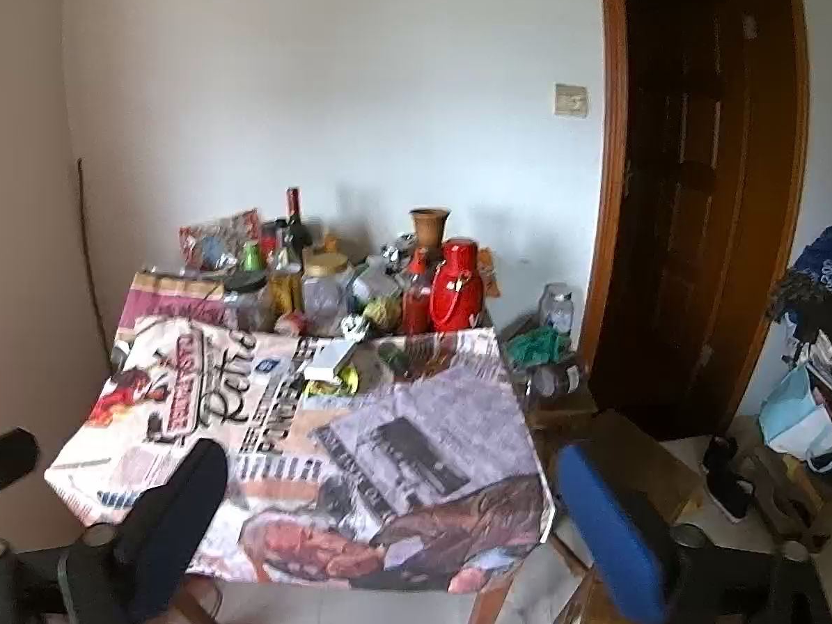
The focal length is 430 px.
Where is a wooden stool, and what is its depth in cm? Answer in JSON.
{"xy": [598, 622], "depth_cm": 54.0}
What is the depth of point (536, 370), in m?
1.031
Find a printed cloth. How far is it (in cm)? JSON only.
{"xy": [292, 447], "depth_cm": 59.0}
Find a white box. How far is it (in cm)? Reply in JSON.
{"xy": [330, 359], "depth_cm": 73.8}
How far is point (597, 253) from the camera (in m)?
1.080
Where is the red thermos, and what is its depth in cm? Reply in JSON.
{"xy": [455, 287], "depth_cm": 77.7}
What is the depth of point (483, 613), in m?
0.664
